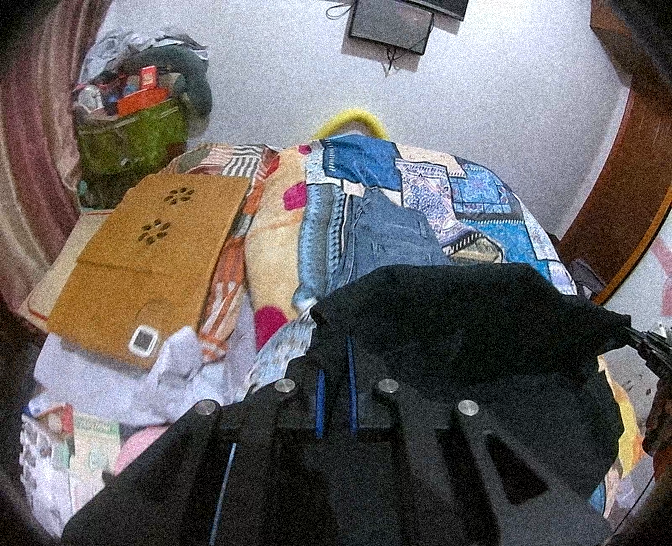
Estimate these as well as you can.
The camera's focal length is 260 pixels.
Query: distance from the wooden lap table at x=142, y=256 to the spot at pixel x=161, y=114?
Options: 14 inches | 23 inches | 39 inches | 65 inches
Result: 39 inches
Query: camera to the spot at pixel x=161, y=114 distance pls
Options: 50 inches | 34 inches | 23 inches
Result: 34 inches
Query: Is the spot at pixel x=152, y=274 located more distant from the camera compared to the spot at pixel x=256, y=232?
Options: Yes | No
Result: No
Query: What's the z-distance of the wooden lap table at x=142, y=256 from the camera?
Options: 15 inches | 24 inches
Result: 15 inches
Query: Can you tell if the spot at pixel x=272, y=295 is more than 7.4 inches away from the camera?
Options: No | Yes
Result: Yes
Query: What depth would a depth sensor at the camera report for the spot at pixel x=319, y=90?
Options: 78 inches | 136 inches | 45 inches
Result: 45 inches
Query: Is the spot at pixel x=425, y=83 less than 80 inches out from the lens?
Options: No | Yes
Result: Yes
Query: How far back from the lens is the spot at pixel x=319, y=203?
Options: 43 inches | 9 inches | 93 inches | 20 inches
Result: 20 inches
